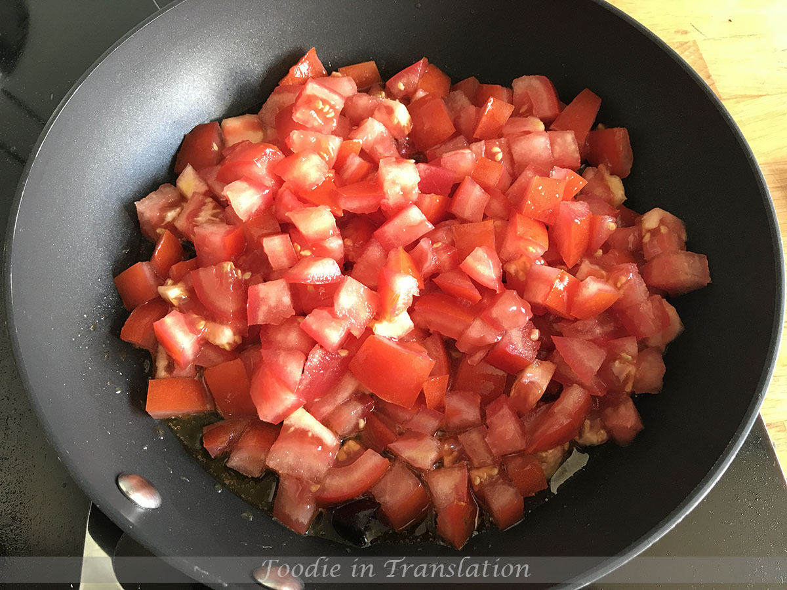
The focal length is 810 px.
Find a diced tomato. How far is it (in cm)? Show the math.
Pixel: (392, 369)
Opposite edges: (353, 356), (424, 381)
Apparent span = √((424 − 353)² + (381 − 356)²) = 75 px
Actual span ≈ 2.6 cm
Distance = focal length × actual span / apparent span = 810 × 2.6 / 75 = 28.1 cm
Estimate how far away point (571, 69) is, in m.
0.33
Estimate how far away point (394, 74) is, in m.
0.35
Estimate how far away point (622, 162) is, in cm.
32.4
